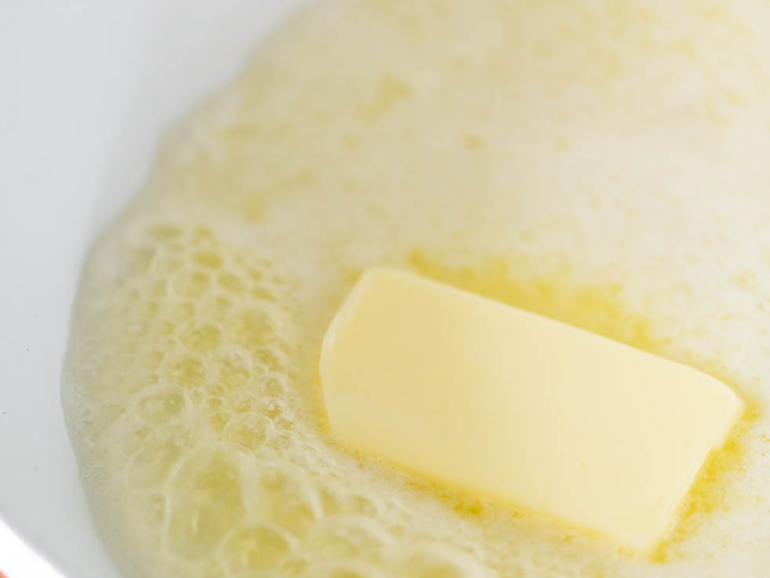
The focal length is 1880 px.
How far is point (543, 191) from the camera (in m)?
0.283
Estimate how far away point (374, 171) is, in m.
0.287
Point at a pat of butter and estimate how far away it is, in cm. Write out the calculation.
Position in the image: (518, 407)
Edge pixels: (324, 342), (700, 464)
Span in pixels = sqrt((700 - 324)^2 + (464 - 342)^2) = 395 px
Actual span ≈ 5.2 cm
Distance from the camera = focal length * actual span / span in pixels = 1880 * 5.2 / 395 = 24.7 cm
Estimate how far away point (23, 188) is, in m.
0.265
